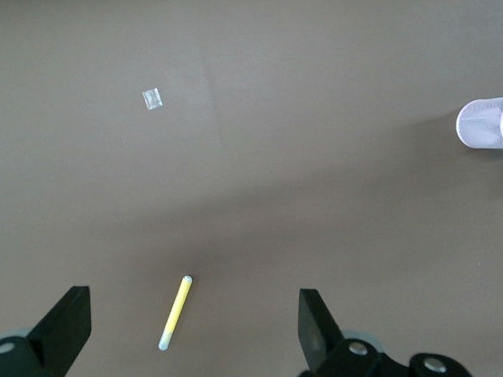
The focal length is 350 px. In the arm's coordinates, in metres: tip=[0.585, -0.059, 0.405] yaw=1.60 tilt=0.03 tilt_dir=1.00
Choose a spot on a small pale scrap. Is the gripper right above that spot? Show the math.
Small pale scrap: pixel (152, 99)
Going straight down, the gripper lands at: (205, 174)
Gap right in the picture ~ -0.081 m
Gap up in the picture ~ 0.120 m
Picture right, in the arm's axes = (cos(yaw), sin(yaw)) = (cos(1.60), sin(1.60)) = (-0.029, 1.000)
Picture up, in the arm's axes = (-sin(yaw), cos(yaw)) = (-1.000, -0.029)
Move = gap right * picture right + gap up * picture up = -0.081 * (-0.029, 1.000) + 0.120 * (-1.000, -0.029) = (-0.118, -0.084) m
Target = tip + move = (0.585, -0.059) + (-0.118, -0.084) = (0.467, -0.143) m
Length of the move = sqrt((-0.118)**2 + (-0.084)**2) = 0.145 m
Lined up (within 0.02 m)? 0.145 >= 0.02, so no
